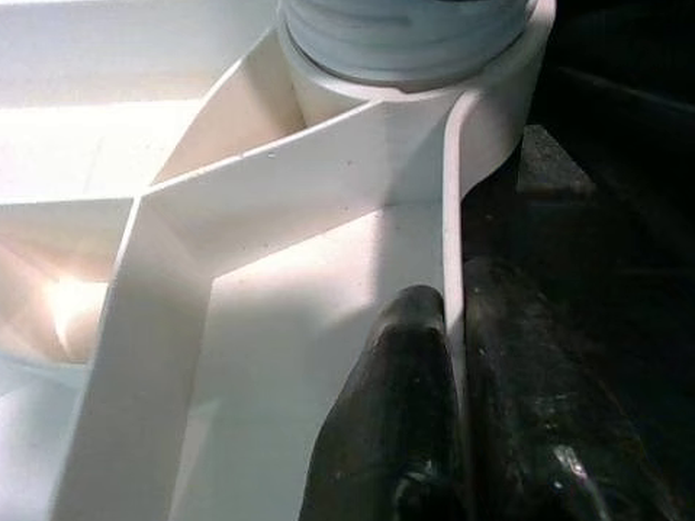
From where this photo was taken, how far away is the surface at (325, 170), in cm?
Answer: 12.5
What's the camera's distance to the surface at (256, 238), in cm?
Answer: 13.6
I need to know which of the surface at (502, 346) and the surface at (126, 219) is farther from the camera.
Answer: surface at (126, 219)
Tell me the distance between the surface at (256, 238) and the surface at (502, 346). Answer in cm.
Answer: 7.9
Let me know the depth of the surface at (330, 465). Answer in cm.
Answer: 6.3
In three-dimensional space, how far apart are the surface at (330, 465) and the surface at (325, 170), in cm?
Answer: 7.4
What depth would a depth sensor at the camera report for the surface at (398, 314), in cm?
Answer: 7.9
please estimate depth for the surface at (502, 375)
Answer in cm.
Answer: 6.6
